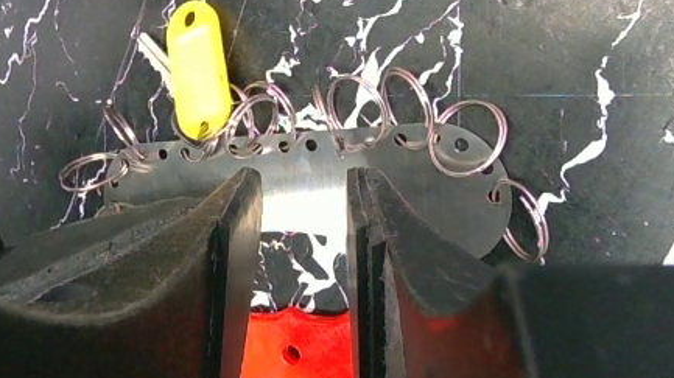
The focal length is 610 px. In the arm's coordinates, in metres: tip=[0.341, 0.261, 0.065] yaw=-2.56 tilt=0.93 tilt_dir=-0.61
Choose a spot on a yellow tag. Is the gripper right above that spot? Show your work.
Yellow tag: pixel (195, 44)
Going straight down, the gripper lands at: (372, 156)
Gap right in the image ~ -0.058 m
Gap up in the image ~ 0.036 m
Image right, in the arm's axes = (cos(yaw), sin(yaw)) = (cos(-2.56), sin(-2.56)) = (-0.836, -0.549)
Image up, in the arm's axes = (-sin(yaw), cos(yaw)) = (0.549, -0.836)
Move = gap right * image right + gap up * image up = -0.058 * (-0.836, -0.549) + 0.036 * (0.549, -0.836) = (0.068, 0.002) m
Goal = tip + move = (0.341, 0.261) + (0.068, 0.002) = (0.409, 0.263) m
Distance to move = sqrt(0.068**2 + 0.002**2) = 0.068 m
Lined up (within 0.02 m)? 0.068 >= 0.02, so no
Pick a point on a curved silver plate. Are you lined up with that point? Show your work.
Curved silver plate: pixel (305, 199)
Going straight down, the gripper lands at: (372, 156)
Gap right in the image ~ -0.023 m
Gap up in the image ~ -0.016 m
Image right, in the arm's axes = (cos(yaw), sin(yaw)) = (cos(-2.56), sin(-2.56)) = (-0.836, -0.549)
Image up, in the arm's axes = (-sin(yaw), cos(yaw)) = (0.549, -0.836)
Move = gap right * image right + gap up * image up = -0.023 * (-0.836, -0.549) + (-0.016) * (0.549, -0.836) = (0.010, 0.026) m
Goal = tip + move = (0.341, 0.261) + (0.010, 0.026) = (0.351, 0.287) m
Distance to move = sqrt(0.010**2 + 0.026**2) = 0.028 m
Lined up (within 0.02 m)? 0.028 >= 0.02, so no
